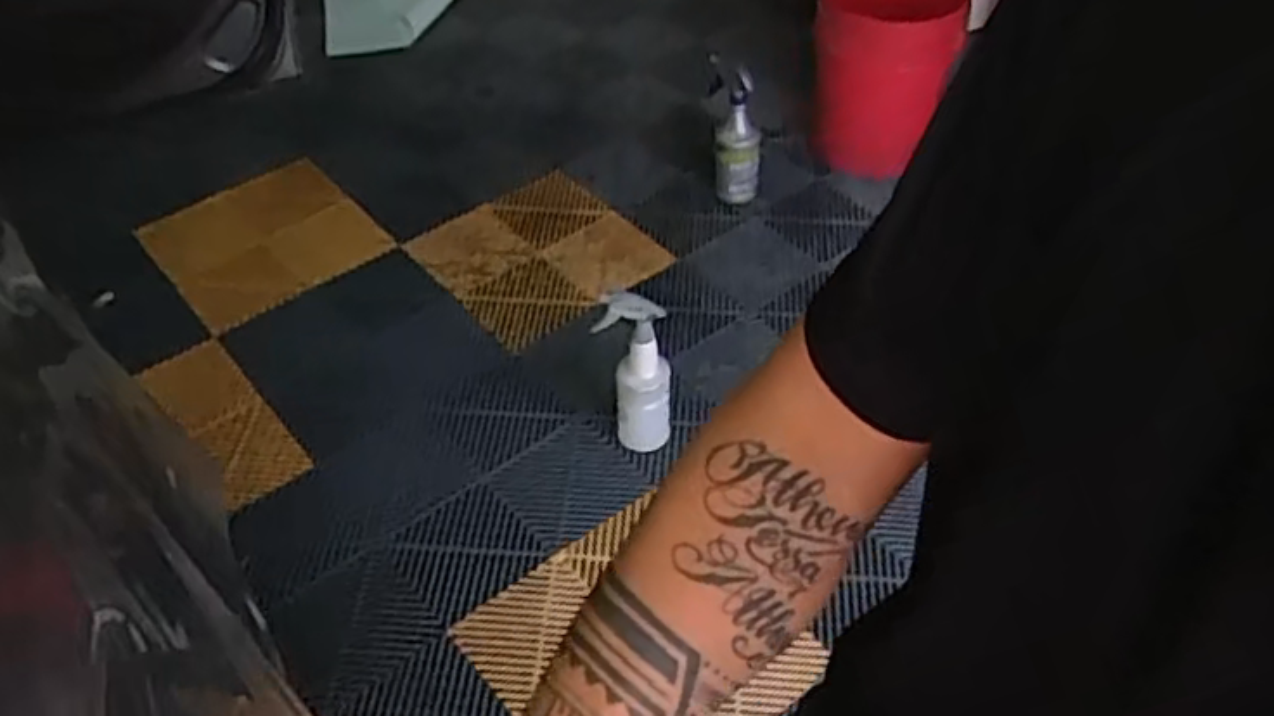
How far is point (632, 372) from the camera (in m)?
1.642
